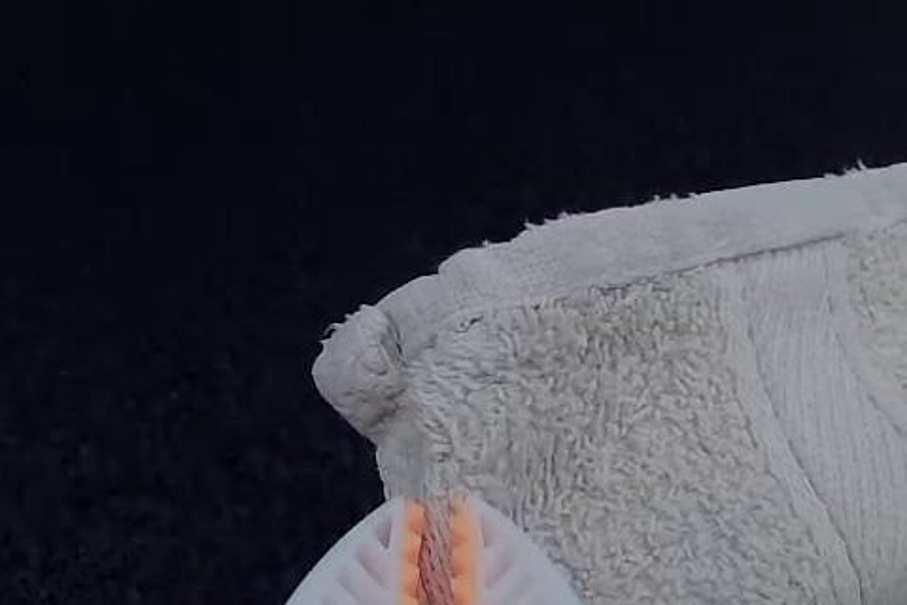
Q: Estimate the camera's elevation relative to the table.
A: About 0.190 metres
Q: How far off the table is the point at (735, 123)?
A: About 0.000 metres
